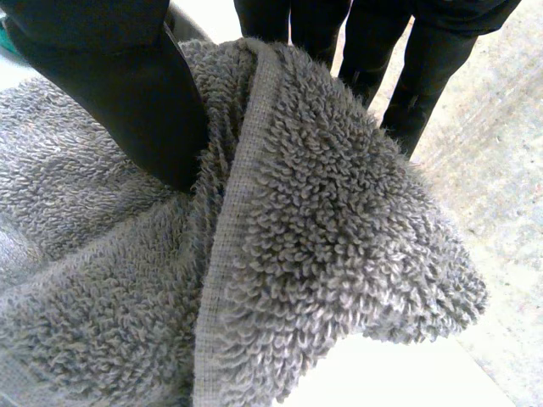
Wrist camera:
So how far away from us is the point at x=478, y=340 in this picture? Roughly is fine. 606 millimeters
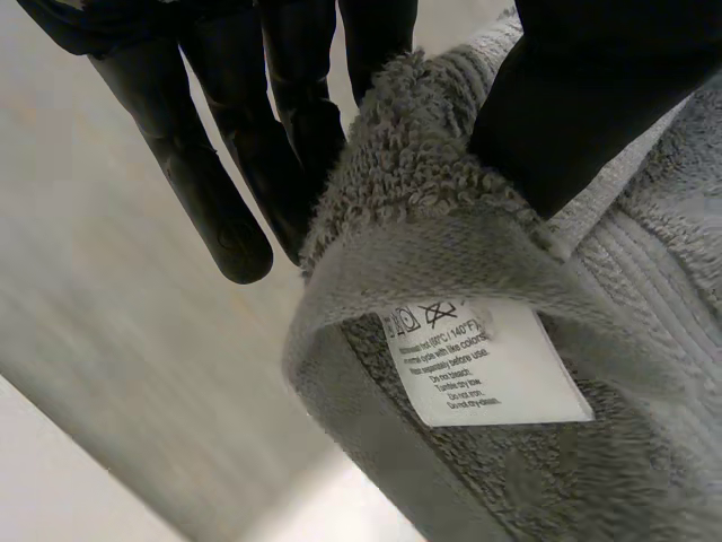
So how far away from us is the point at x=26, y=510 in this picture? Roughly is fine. 439 millimeters
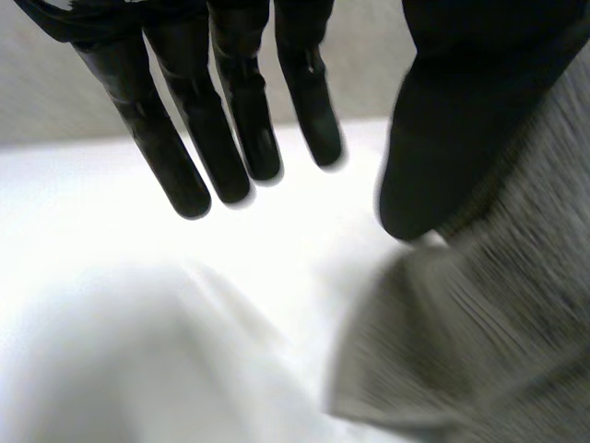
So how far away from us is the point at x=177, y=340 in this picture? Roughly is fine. 339 millimeters
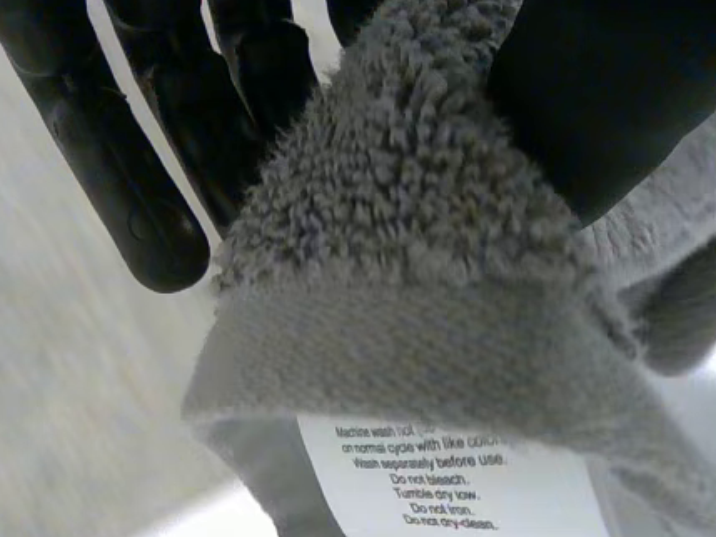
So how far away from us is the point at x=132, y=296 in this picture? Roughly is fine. 614 millimeters
